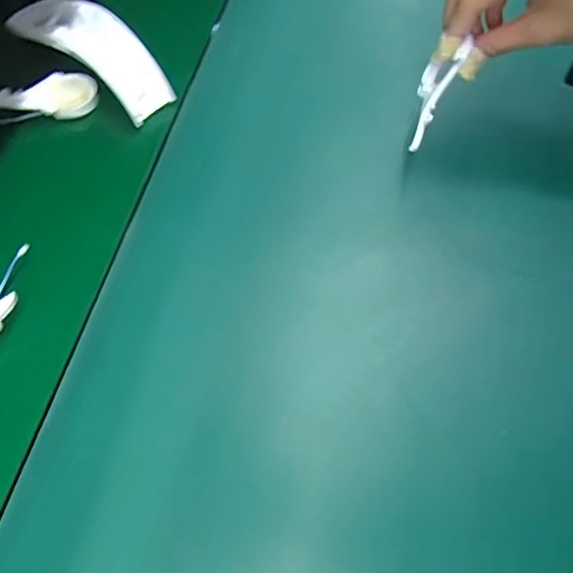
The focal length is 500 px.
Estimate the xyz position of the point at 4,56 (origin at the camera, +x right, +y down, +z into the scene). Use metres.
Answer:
(-0.362, -0.295, 0.610)

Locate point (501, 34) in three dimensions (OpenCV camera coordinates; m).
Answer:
(0.143, -0.169, 0.344)

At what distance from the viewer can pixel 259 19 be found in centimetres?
101.0

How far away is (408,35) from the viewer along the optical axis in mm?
618

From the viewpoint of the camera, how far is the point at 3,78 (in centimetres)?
62.5

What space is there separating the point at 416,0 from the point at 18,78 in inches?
19.75

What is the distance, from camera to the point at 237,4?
0.960m

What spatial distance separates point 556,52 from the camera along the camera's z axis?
0.345m

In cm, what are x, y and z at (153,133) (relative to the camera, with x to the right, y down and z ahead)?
(-12.3, -14.1, 45.1)

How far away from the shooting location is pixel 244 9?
0.973 metres

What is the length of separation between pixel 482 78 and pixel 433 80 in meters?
0.034

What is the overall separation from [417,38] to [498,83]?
1.007 ft

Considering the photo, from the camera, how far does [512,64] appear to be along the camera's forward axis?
0.358 meters

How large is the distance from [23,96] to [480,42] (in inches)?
14.46

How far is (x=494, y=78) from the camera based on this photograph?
1.225ft

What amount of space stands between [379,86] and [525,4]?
0.419 ft

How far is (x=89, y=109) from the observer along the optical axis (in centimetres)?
42.8
